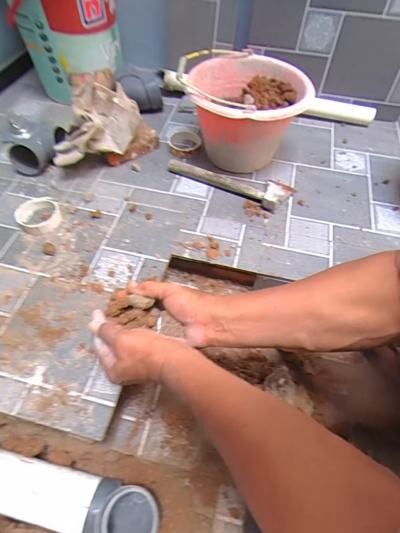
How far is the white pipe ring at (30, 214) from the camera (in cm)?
71.8
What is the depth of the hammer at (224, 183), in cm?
79.6
